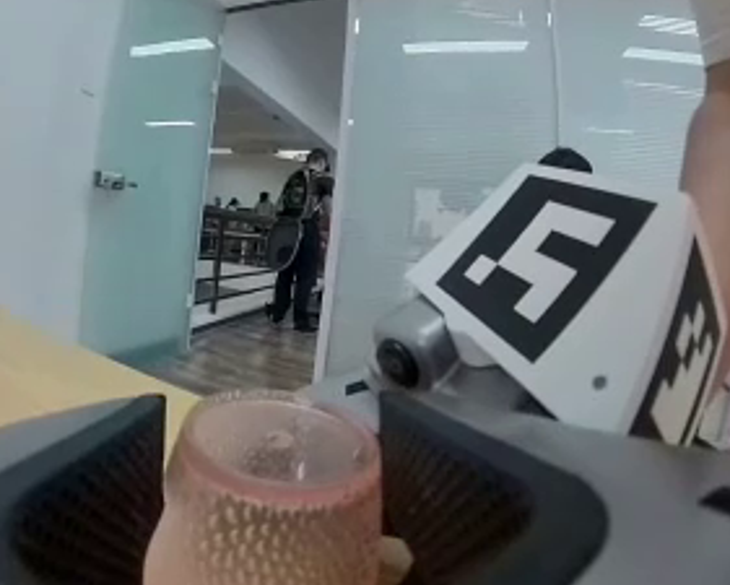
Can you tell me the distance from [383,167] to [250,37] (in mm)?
1718

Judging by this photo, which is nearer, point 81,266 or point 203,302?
point 81,266

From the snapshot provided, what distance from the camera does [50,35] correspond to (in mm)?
984

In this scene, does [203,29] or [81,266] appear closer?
[81,266]

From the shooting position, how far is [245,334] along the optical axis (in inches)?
107.25

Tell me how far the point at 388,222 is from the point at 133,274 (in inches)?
51.99

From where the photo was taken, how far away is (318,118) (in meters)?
3.664

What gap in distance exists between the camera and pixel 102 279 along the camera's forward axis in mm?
1537

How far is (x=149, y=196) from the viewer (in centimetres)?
173.1

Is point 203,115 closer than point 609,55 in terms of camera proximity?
No

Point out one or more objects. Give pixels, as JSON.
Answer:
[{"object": "cup", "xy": [261, 583]}]

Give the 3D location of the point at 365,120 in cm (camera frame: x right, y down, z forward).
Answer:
(2.6, -87.7, 191.3)

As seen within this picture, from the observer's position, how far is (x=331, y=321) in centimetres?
214.2

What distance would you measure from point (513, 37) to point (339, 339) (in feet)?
5.939

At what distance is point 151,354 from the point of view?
6.416 ft

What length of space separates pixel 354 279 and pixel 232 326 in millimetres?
1231

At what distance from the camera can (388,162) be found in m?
1.935

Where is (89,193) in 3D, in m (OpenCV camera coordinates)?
(-1.178, -0.395, 1.375)
